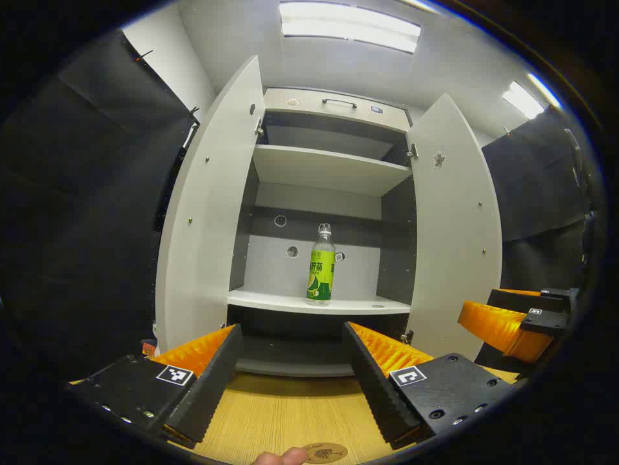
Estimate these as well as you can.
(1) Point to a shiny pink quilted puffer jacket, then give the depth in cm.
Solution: not in view
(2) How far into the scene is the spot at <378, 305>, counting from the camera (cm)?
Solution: 48.7
